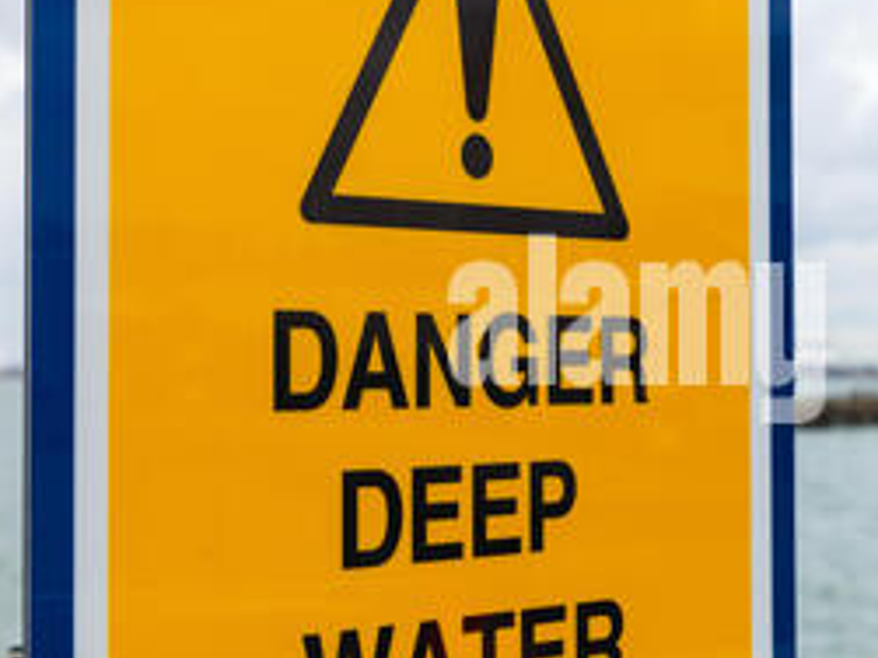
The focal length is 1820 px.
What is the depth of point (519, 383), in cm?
69.9
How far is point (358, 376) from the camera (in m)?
0.657
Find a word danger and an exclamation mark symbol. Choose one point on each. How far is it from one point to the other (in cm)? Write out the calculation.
Word danger: pixel (456, 362), depth: about 68.1 cm
Exclamation mark symbol: pixel (477, 50), depth: about 69.1 cm
Offset across the image: about 11.9 cm
Depth offset = 69.1 - 68.1 = 1.0 cm
Total distance = sqrt(offset across the image^2 + depth offset^2) = sqrt(11.9^2 + 1.0^2) = 11.9 cm
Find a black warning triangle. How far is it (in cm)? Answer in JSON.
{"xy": [386, 54], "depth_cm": 66.5}
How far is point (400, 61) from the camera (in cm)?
67.0
